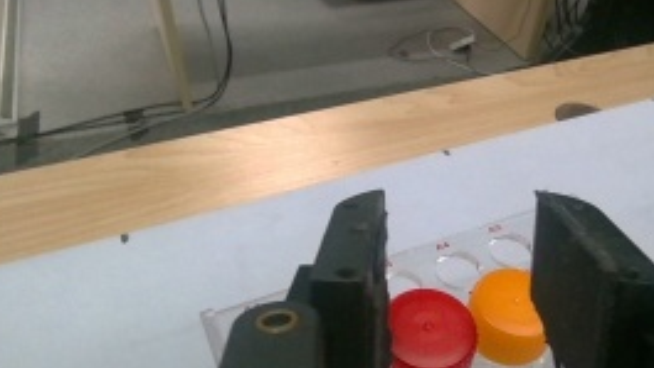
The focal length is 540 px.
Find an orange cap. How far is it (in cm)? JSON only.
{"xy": [509, 334], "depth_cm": 10.7}
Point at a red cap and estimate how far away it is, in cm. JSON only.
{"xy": [430, 319], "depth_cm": 10.3}
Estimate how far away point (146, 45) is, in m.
1.76
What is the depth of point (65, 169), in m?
0.34
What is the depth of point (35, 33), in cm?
174.9
